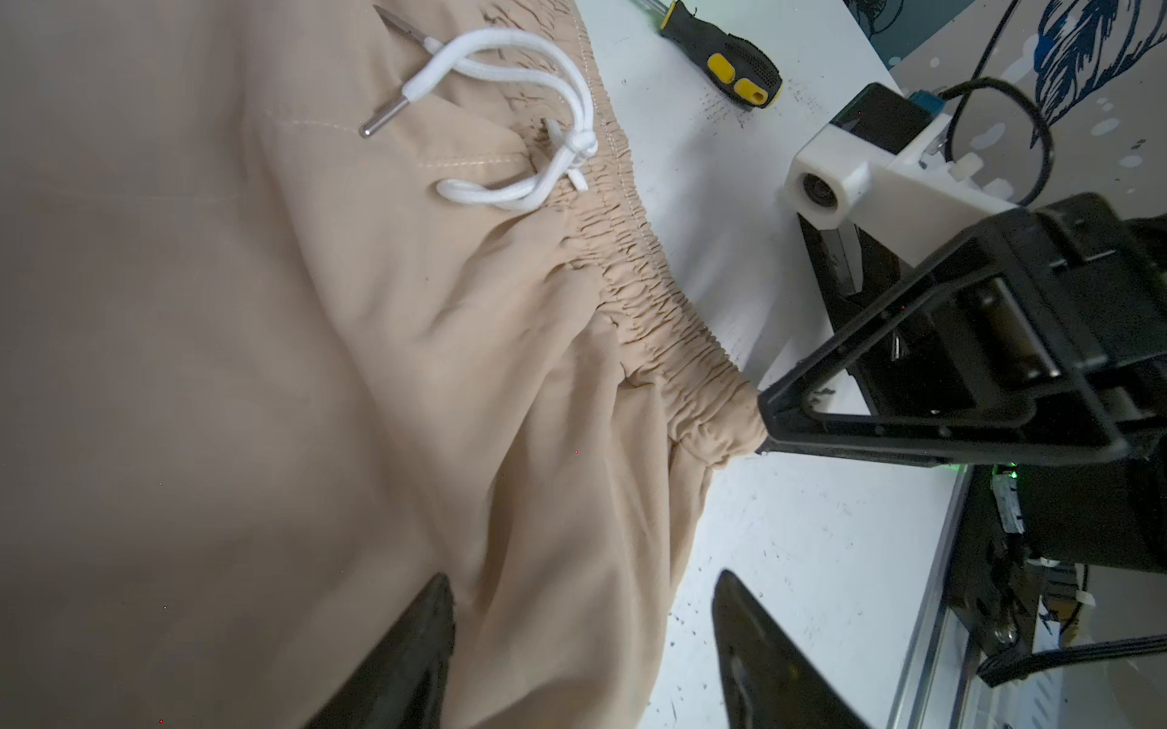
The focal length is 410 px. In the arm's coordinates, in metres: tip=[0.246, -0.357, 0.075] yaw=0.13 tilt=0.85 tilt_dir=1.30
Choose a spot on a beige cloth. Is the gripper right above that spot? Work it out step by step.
Beige cloth: pixel (322, 431)
Going straight down, the gripper lands at: (505, 555)
Gap right in the picture ~ -0.063 m
Gap up in the picture ~ 0.038 m
Picture right, in the arm's axes = (cos(yaw), sin(yaw)) = (cos(0.13), sin(0.13)) = (0.992, 0.130)
Picture up, in the arm's axes = (-sin(yaw), cos(yaw)) = (-0.130, 0.992)
Move = gap right * picture right + gap up * picture up = -0.063 * (0.992, 0.130) + 0.038 * (-0.130, 0.992) = (-0.067, 0.030) m
New position = tip + move = (0.246, -0.357) + (-0.067, 0.030) = (0.179, -0.327) m
Distance to move = sqrt((-0.067)**2 + 0.030**2) = 0.073 m
Lined up (within 0.02 m)? 0.073 >= 0.02, so no
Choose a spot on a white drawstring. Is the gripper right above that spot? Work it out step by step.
White drawstring: pixel (577, 145)
Going straight down, the gripper lands at: (505, 555)
Gap right in the picture ~ 0.010 m
Gap up in the picture ~ 0.141 m
Picture right, in the arm's axes = (cos(yaw), sin(yaw)) = (cos(0.13), sin(0.13)) = (0.992, 0.130)
Picture up, in the arm's axes = (-sin(yaw), cos(yaw)) = (-0.130, 0.992)
Move = gap right * picture right + gap up * picture up = 0.010 * (0.992, 0.130) + 0.141 * (-0.130, 0.992) = (-0.008, 0.141) m
New position = tip + move = (0.246, -0.357) + (-0.008, 0.141) = (0.238, -0.216) m
Distance to move = sqrt((-0.008)**2 + 0.141**2) = 0.141 m
Lined up (within 0.02 m)? 0.141 >= 0.02, so no
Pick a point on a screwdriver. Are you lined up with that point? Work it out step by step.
Screwdriver: pixel (735, 64)
Going straight down, the gripper lands at: (505, 555)
Gap right in the picture ~ 0.121 m
Gap up in the picture ~ 0.250 m
Picture right, in the arm's axes = (cos(yaw), sin(yaw)) = (cos(0.13), sin(0.13)) = (0.992, 0.130)
Picture up, in the arm's axes = (-sin(yaw), cos(yaw)) = (-0.130, 0.992)
Move = gap right * picture right + gap up * picture up = 0.121 * (0.992, 0.130) + 0.250 * (-0.130, 0.992) = (0.088, 0.264) m
New position = tip + move = (0.246, -0.357) + (0.088, 0.264) = (0.334, -0.093) m
Distance to move = sqrt(0.088**2 + 0.264**2) = 0.278 m
Lined up (within 0.02 m)? 0.278 >= 0.02, so no
